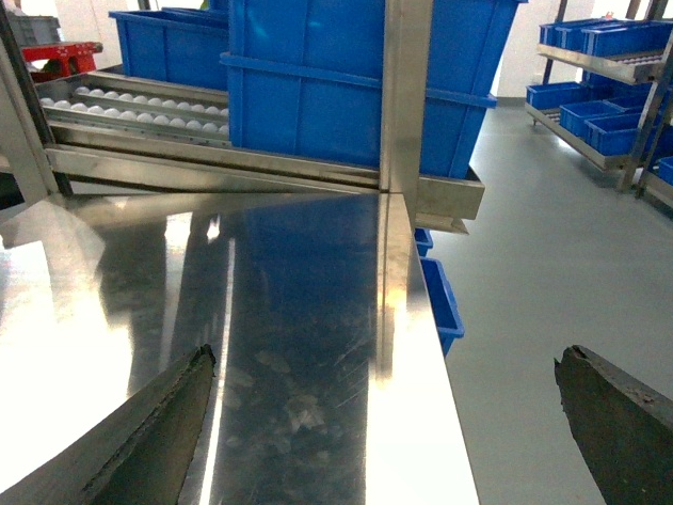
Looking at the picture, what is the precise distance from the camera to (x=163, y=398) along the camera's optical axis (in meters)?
0.081

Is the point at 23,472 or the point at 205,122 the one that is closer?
the point at 23,472

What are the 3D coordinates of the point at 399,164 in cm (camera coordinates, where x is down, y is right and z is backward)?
(-14.5, 10.5, -71.2)

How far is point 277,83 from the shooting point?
0.751m

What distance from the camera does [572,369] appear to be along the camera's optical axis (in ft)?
0.302

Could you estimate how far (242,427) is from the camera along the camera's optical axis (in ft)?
1.065

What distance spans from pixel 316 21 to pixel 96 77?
749 millimetres

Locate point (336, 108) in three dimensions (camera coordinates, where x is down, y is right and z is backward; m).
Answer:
(-0.256, 0.000, -0.765)

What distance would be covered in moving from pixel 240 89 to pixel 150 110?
0.402 meters

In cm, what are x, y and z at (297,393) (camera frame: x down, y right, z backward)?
(11.8, -3.3, -35.3)

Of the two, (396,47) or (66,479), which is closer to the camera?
(66,479)

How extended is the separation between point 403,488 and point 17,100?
795mm

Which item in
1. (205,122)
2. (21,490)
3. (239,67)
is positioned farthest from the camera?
(205,122)

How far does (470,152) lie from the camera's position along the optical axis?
2.562 ft

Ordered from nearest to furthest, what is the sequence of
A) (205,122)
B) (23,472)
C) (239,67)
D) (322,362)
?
(23,472)
(322,362)
(239,67)
(205,122)

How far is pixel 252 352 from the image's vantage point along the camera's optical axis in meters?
0.399

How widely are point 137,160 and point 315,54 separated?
362mm

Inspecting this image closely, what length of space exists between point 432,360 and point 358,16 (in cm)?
57.0

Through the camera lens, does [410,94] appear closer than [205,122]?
Yes

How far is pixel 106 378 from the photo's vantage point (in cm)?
37.2

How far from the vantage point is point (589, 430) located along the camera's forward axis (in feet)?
0.283

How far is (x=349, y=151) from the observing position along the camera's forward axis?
2.637 ft

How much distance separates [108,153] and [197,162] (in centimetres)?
15.3
